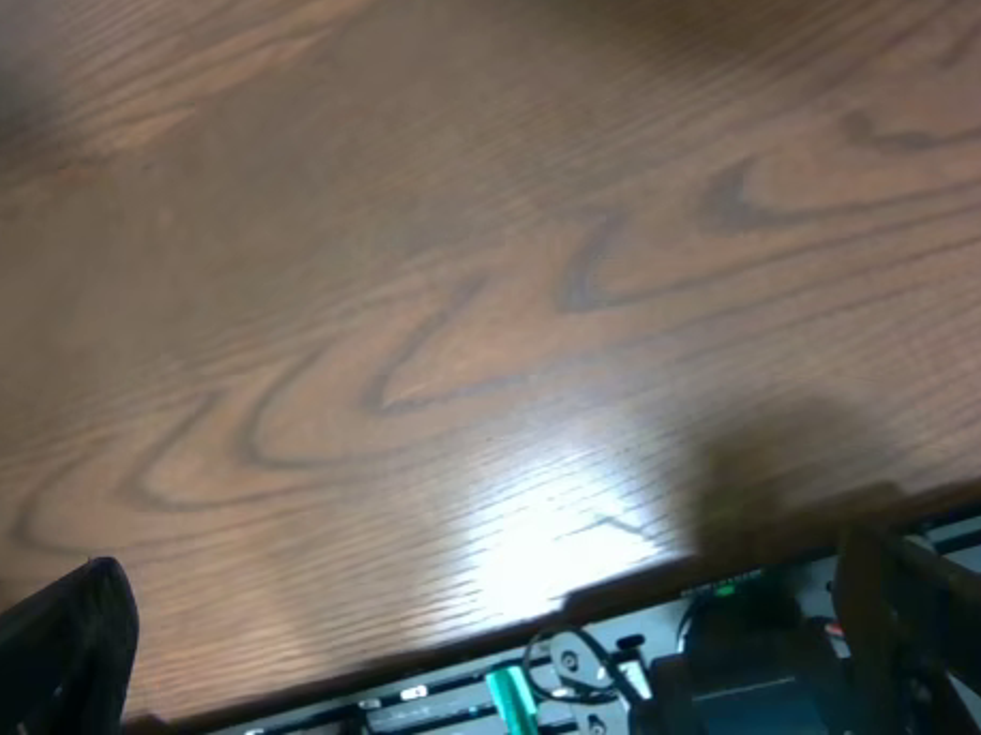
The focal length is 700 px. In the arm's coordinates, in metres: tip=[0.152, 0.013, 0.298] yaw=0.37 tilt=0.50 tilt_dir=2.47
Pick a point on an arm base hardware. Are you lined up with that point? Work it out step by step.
Arm base hardware: pixel (750, 661)
Spot straight below the gripper: (612, 407)
Gap right in the picture ≈ 0.059 m
Gap up in the picture ≈ -0.078 m
Picture right, in the arm's axes = (cos(yaw), sin(yaw)) = (cos(0.37), sin(0.37)) = (0.932, 0.362)
Picture up, in the arm's axes = (-sin(yaw), cos(yaw)) = (-0.362, 0.932)
Move = gap right * picture right + gap up * picture up = 0.059 * (0.932, 0.362) + (-0.078) * (-0.362, 0.932) = (0.083, -0.051) m
Target = tip + move = (0.152, 0.013) + (0.083, -0.051) = (0.235, -0.038) m
Length of the move = sqrt(0.083^2 + (-0.051)^2) = 0.097 m
Lined up (within 0.02 m)? 0.097 >= 0.02, so no
